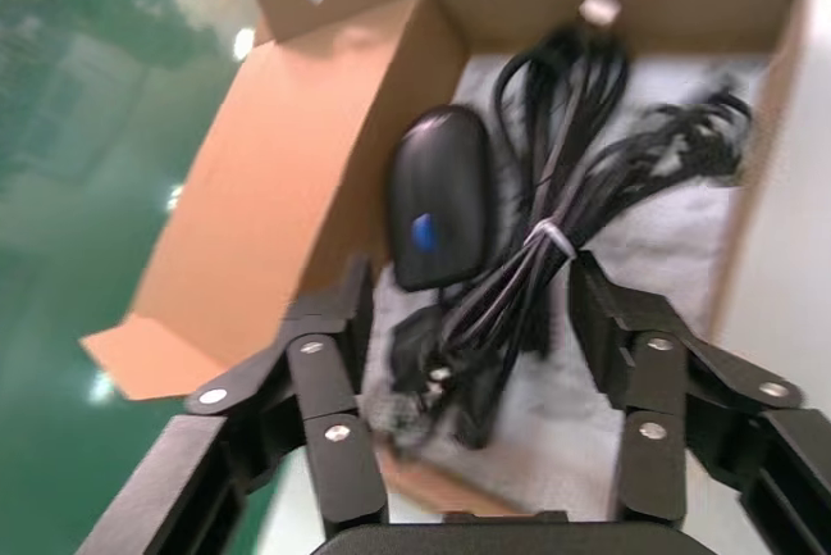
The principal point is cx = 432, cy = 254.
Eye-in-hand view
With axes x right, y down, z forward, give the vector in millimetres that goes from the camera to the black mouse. 4, -20, 265
